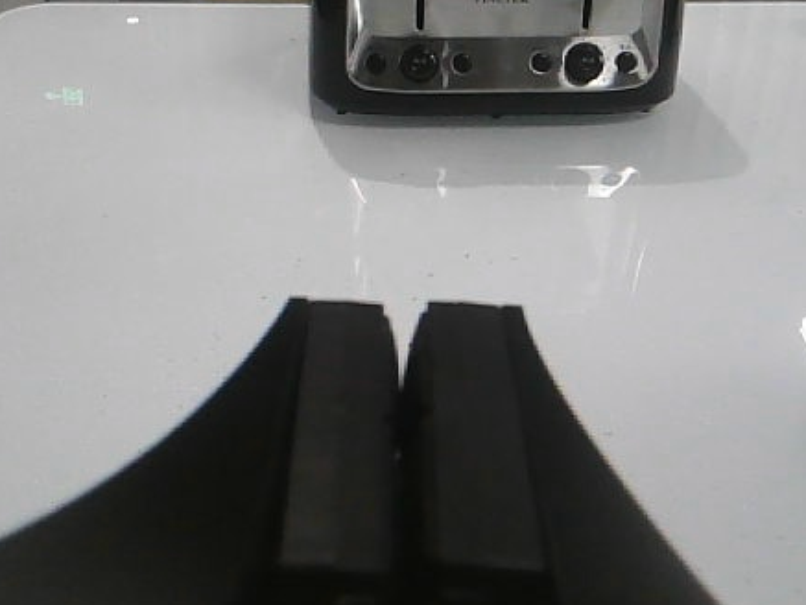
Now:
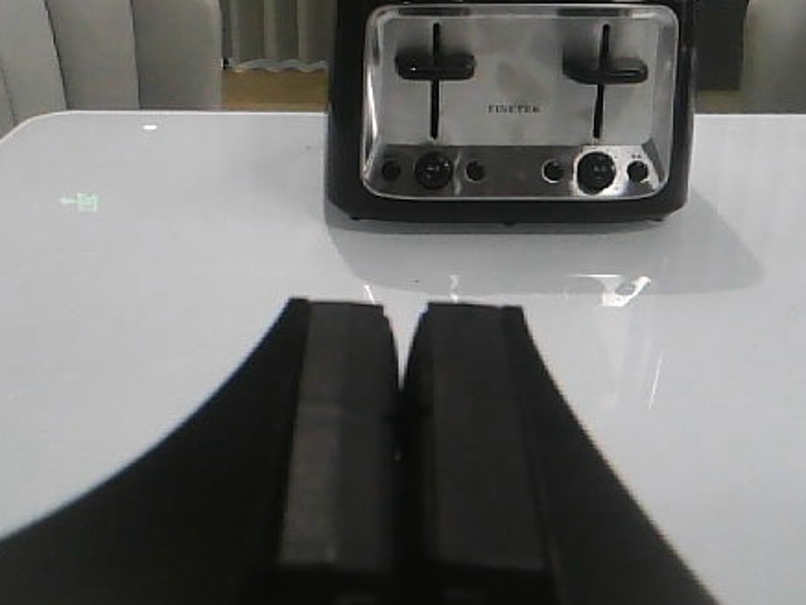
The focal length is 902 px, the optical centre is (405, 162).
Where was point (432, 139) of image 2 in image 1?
[418, 31]
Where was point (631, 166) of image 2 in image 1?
[620, 57]
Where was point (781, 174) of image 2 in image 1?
[769, 63]
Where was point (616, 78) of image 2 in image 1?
out of view
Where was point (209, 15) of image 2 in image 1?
out of view
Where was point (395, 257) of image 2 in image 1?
[382, 150]
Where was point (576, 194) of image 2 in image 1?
[564, 86]
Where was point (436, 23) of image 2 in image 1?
out of view
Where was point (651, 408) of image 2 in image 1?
[634, 295]
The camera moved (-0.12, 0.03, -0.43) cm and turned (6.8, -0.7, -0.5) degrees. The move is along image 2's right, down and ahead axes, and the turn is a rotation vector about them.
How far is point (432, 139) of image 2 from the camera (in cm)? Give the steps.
Match in image 1: (418, 31)
Lens distortion: small
Without the rotation = (418, 31) rotated by (-6.8, 0.7, 0.5) degrees = (430, 139)
Shift in x = 430 - 432 = -2 px, too small to triangulate
Estimated depth ≈ 63.1 cm
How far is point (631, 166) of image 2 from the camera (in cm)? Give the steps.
Match in image 1: (620, 57)
Lens distortion: small
Without the rotation = (620, 57) rotated by (-6.8, 0.7, 0.5) degrees = (631, 166)
Shift in x = 631 - 631 = 0 px, too small to triangulate
Estimated depth ≈ 63.4 cm
